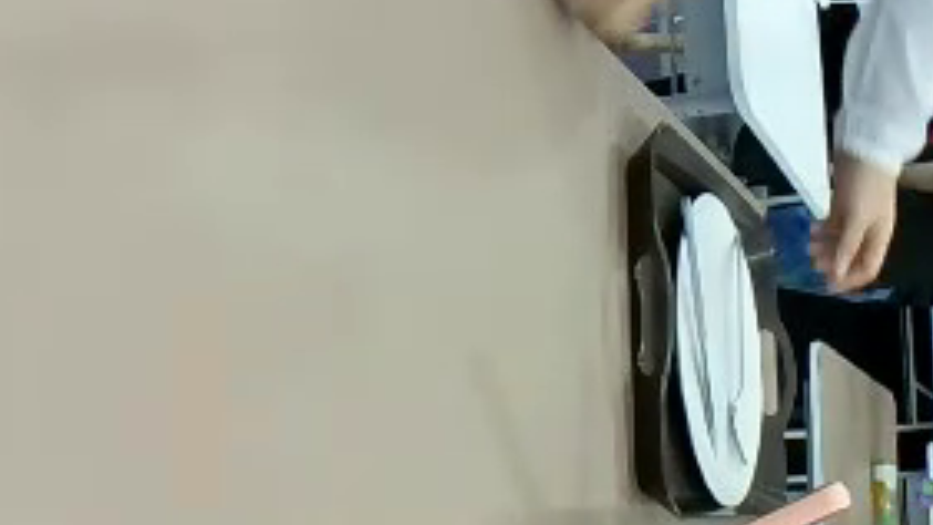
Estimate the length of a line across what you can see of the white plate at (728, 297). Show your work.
True span ≈ 24.8 cm
Edge pixels: (707, 197), (728, 505)
Span in pixels = √((728 - 707)² + (505 - 197)²) = 309 px
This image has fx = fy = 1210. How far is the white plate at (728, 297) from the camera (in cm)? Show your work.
Distance from the camera = focal length · true span / span in pixels = 1210 · 24.8 / 309 = 97.1 cm
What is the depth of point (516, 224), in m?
0.656
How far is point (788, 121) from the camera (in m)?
1.533
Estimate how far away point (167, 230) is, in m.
0.381
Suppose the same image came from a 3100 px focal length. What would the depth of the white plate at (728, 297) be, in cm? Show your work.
Distance from the camera = focal length · true span / span in pixels = 3100 · 24.8 / 309 = 248.8 cm
